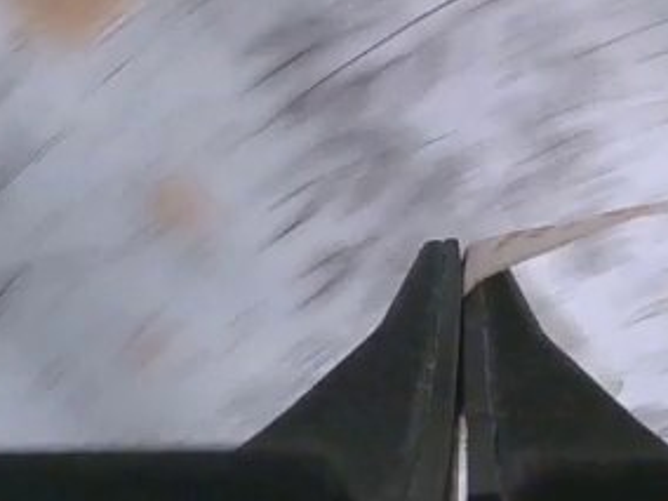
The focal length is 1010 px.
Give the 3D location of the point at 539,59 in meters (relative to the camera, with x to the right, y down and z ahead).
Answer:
(0.051, -0.047, 0.243)

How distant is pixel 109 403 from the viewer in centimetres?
29.8

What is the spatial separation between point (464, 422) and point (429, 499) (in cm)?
2.6

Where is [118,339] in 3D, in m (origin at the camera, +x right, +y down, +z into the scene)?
(-0.057, 0.024, 0.292)

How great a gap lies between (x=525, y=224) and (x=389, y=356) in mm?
160

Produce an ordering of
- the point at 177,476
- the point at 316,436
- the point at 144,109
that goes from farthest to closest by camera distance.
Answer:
the point at 144,109, the point at 316,436, the point at 177,476

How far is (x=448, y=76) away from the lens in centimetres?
25.0

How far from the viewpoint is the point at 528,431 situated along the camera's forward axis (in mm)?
81

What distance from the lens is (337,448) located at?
0.264 feet

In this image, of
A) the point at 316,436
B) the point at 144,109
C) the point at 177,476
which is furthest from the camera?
the point at 144,109

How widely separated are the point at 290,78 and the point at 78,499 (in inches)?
9.11

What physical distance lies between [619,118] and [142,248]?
0.13 meters

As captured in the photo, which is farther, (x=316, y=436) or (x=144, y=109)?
(x=144, y=109)

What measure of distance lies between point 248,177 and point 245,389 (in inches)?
2.31

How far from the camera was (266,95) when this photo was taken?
263 millimetres

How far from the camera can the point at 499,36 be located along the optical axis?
0.24 metres

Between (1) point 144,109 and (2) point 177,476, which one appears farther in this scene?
(1) point 144,109

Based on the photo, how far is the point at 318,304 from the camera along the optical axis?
0.28 meters

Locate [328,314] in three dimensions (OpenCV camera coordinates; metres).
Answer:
(0.000, 0.016, 0.275)

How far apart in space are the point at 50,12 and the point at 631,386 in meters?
0.18

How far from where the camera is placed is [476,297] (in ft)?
0.39

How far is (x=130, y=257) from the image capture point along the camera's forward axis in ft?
0.94

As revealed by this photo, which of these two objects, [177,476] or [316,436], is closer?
[177,476]
